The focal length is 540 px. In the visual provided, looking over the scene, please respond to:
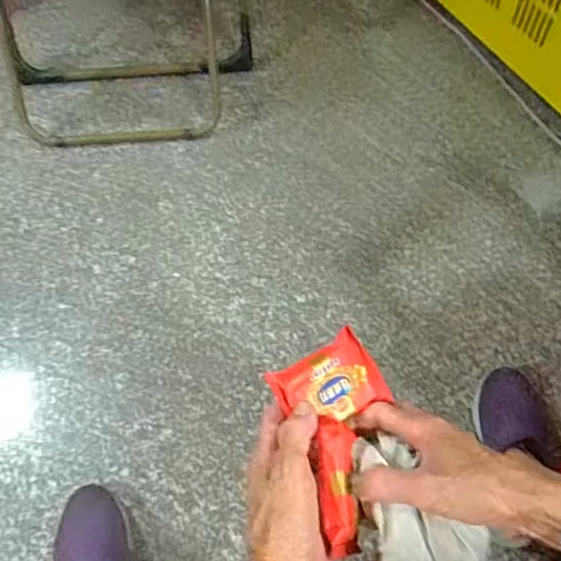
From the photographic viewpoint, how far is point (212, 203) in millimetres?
1087

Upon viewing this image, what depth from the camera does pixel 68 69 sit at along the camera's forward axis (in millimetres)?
1379

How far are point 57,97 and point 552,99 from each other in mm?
1152

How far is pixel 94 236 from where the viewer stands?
3.428 ft

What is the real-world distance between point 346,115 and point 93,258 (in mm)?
637

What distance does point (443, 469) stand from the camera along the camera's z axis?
1.161ft

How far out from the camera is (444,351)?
2.948ft

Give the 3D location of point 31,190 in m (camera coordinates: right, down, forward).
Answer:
(-0.520, -0.189, 1.123)

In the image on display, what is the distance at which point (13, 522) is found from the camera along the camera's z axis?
0.772 m

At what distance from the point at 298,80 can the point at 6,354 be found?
880 mm

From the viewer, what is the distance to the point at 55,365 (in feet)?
2.955

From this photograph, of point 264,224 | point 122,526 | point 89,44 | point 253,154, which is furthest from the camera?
point 89,44

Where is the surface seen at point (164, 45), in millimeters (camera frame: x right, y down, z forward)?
(-306, -621, 1421)

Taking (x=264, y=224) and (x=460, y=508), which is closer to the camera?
(x=460, y=508)

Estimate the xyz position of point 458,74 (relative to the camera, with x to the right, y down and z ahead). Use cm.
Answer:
(42.5, -49.3, 128.9)

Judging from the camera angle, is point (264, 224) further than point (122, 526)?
Yes

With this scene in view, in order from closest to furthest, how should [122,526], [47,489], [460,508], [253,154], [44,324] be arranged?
[460,508] → [122,526] → [47,489] → [44,324] → [253,154]

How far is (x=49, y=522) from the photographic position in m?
0.768

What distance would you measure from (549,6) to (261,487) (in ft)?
3.832

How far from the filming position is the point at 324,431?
0.379m

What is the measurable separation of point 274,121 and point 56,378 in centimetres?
70.7

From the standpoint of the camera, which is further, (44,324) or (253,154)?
(253,154)

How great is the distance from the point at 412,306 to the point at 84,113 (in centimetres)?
87.3
